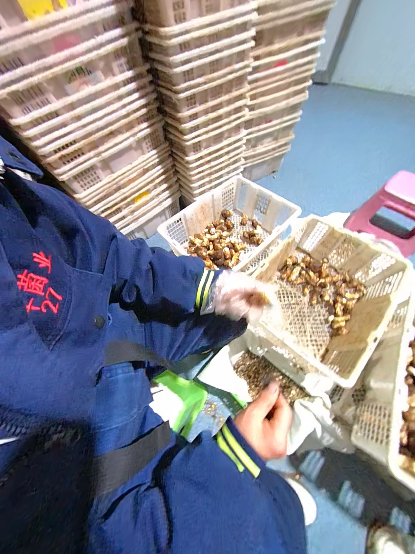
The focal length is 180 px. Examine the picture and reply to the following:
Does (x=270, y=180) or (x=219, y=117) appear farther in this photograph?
(x=270, y=180)

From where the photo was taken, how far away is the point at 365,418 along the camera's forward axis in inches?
18.51

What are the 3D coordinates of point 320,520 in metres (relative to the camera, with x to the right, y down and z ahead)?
(0.315, 0.678, 0.504)

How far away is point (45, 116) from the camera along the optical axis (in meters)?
0.55

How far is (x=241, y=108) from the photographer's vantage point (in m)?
0.78

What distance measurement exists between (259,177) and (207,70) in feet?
2.55

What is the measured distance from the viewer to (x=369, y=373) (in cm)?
52.2

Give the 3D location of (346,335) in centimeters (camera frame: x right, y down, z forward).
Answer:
(42.3, 18.0, 55.2)

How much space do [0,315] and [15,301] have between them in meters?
0.01

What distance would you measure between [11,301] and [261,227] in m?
0.86

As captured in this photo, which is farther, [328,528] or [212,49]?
[212,49]

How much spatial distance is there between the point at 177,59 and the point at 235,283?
2.573 feet

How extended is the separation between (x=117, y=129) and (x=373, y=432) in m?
1.21

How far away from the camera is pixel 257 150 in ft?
3.55

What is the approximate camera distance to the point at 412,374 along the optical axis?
496mm

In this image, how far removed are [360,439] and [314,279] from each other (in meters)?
0.46

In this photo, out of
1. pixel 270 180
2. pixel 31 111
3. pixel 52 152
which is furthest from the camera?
pixel 270 180

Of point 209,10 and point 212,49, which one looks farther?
point 212,49

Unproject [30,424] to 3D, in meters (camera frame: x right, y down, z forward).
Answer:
(-0.110, 0.091, 0.112)

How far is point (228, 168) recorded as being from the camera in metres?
0.95

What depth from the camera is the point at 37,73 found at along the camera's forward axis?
476 millimetres

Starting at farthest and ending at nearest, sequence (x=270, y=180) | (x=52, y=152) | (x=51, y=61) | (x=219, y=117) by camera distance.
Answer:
(x=270, y=180) → (x=219, y=117) → (x=52, y=152) → (x=51, y=61)

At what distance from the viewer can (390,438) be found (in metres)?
0.38
